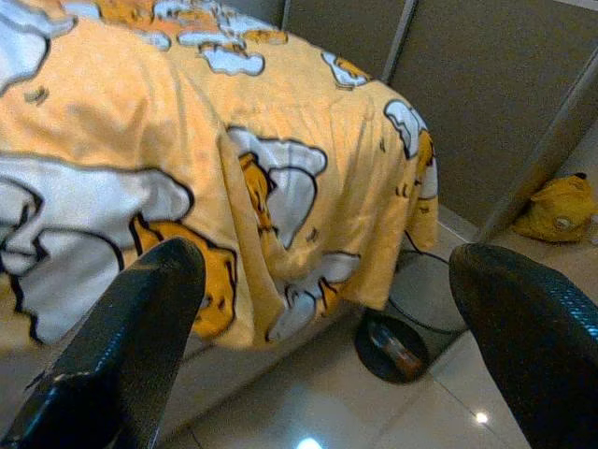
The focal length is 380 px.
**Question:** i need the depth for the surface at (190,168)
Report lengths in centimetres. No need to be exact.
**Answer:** Approx. 38 centimetres.

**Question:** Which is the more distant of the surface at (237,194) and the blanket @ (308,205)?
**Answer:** The blanket @ (308,205).

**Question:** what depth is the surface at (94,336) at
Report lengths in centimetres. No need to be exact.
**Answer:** Approx. 6 centimetres.

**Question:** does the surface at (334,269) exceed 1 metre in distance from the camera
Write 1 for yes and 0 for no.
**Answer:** 0

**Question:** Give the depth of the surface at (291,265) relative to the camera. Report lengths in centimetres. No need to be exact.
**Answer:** Approx. 55 centimetres.

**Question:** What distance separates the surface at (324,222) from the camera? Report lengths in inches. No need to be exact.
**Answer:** Approx. 22 inches.

